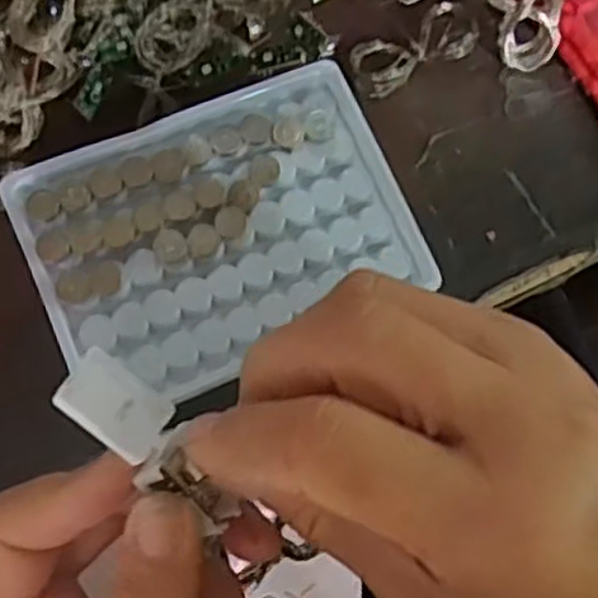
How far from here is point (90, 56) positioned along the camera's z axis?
1.038ft

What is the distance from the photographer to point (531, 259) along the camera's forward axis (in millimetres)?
336

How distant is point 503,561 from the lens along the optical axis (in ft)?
0.566

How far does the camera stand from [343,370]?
0.184m

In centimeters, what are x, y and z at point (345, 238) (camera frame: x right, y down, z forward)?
(1.6, -2.1, 30.2)

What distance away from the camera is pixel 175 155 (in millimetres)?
298

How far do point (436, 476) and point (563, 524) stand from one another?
0.026 metres

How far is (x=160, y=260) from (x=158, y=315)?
1.9cm

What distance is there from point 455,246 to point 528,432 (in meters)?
0.163

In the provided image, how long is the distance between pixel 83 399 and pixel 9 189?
115mm

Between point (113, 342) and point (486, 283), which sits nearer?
point (113, 342)

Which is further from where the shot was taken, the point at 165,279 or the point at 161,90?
the point at 161,90

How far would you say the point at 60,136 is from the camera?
0.317m

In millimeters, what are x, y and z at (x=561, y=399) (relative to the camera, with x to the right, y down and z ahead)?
(55, 21, 185)

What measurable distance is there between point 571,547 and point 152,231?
17.3 cm

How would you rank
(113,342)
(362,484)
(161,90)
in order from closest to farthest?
(362,484) → (113,342) → (161,90)

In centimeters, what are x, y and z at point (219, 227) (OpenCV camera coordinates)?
(-2.8, -2.4, 29.2)

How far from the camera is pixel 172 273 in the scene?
0.962 ft

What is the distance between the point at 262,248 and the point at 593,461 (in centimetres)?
14.9

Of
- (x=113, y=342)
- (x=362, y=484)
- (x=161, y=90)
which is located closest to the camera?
(x=362, y=484)

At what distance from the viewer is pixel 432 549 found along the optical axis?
173 millimetres

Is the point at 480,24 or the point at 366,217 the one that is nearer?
the point at 366,217

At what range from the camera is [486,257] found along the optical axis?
33.3 cm
